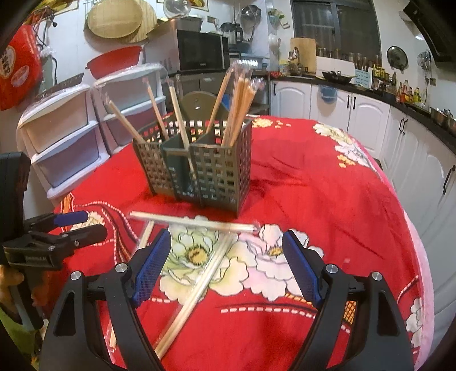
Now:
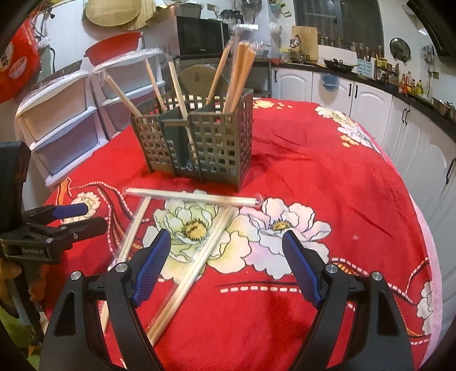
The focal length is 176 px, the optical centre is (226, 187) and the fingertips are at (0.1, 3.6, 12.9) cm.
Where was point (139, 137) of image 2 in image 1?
[141, 162]
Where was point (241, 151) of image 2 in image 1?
[240, 181]
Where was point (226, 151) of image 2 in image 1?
[226, 181]
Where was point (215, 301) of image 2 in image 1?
[216, 320]
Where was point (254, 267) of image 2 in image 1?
[251, 290]
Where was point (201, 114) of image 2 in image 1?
[202, 147]
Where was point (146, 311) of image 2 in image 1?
[154, 328]
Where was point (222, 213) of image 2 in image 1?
[222, 239]
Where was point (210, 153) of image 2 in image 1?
[210, 182]
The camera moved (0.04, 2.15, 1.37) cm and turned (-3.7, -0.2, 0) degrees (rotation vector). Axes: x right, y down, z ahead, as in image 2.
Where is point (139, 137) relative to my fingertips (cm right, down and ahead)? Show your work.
In image 1: (141, 162)
Lens distortion: too large to triangulate
Estimated depth ≈ 25.4 cm
Right of the camera ≈ -14.3 cm
Down from the camera ≈ -8.1 cm
From the fingertips = (right, down, depth) - fingertips = (-14.3, -8.1, 25.4) - (0.1, 3.6, 12.9) = (-14.4, -11.7, 12.5) cm
Between the fingers? no
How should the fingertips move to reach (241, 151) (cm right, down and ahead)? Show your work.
In image 1: (240, 181)
Lens distortion: small
With the camera's turn undone = (240, 181) rotated by (3.7, 0.2, 0) degrees = (241, 170)
Disparity in y = 170 - 151 = 19 px
Pixels from centre = 170 - 187 = -17 px
Depth = (focal length × move down - pixels from centre × move ahead) / disparity = (176 × 2.15 - (-17) × 1.37) / 19 = (378.4 - (-23.29)) / 19 = 401.69 / 19 = 21.1 cm
Right of the camera = (x - centre x) × depth / focal length = (241 - 226) × 21.1 / 176 = 1.8 cm
Down from the camera = (y - centre y) × depth / focal length = (151 - 187) × 21.1 / 176 = -4.3 cm
From the fingertips = (right, down, depth) - fingertips = (1.8, -4.3, 21.1) - (0.1, 3.6, 12.9) = (1.7, -7.9, 8.2) cm
Between the fingers? no
